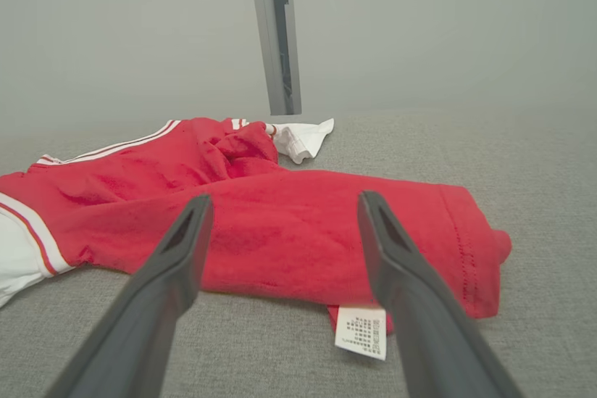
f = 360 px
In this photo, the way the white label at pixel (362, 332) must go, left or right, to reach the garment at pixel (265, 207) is left.
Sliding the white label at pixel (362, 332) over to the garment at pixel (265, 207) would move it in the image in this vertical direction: up.
